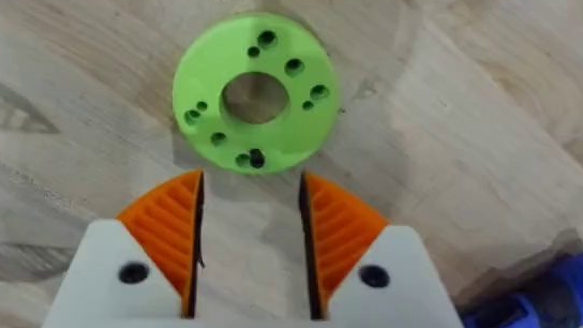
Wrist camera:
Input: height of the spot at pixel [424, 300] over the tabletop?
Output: Approx. 163 millimeters
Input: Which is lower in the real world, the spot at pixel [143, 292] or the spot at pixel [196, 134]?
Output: The spot at pixel [196, 134]
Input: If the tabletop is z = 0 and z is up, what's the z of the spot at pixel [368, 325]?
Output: Approx. 170 millimeters
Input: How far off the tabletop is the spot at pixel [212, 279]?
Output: Approx. 0 millimeters
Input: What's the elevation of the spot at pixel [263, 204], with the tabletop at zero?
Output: Approx. 0 millimeters
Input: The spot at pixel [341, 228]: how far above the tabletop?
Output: Approx. 133 millimeters
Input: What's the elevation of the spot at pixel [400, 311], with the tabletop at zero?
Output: Approx. 166 millimeters
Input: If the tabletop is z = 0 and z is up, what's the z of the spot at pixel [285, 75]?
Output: Approx. 22 millimeters
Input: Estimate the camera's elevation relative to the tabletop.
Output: Approx. 223 millimeters
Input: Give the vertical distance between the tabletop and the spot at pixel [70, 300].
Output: Approx. 166 millimeters
